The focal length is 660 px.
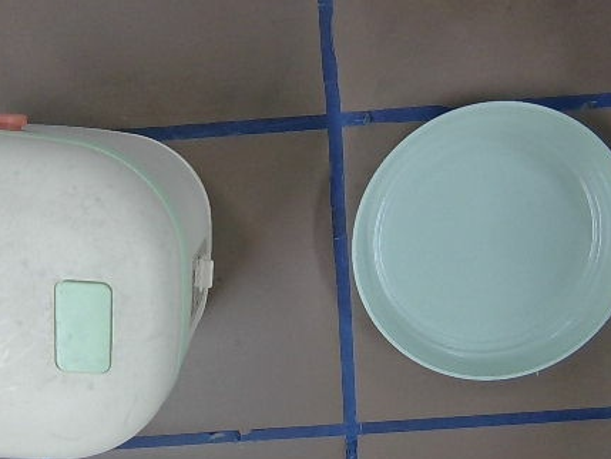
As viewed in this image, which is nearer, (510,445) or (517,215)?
(517,215)

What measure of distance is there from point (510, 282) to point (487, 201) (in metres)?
0.064

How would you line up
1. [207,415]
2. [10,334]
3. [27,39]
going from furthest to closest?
[207,415], [27,39], [10,334]

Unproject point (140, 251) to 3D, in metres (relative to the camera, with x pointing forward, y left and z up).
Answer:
(0.308, 0.077, -0.010)

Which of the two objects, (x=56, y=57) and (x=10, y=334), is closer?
(x=10, y=334)

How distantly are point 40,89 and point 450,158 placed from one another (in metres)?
0.293

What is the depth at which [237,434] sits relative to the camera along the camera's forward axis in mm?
522

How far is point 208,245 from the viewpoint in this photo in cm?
44.5

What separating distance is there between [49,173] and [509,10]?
324 millimetres

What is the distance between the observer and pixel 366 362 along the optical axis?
0.508 meters

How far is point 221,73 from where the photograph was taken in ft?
1.535

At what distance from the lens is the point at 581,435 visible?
518mm

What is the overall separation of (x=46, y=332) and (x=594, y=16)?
40.4 centimetres

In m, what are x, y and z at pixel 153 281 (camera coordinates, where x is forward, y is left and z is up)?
(0.312, 0.072, -0.025)

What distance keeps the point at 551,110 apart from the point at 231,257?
249 millimetres

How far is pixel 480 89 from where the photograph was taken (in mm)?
467

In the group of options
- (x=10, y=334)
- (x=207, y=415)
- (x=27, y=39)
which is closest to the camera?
(x=10, y=334)

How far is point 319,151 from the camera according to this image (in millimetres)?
478

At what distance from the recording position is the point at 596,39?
0.460 m

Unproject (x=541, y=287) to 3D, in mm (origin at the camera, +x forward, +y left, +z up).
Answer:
(485, -176, -43)

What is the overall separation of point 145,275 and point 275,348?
0.216 meters

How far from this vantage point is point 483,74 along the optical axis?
0.466 metres

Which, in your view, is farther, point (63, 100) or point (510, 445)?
point (510, 445)
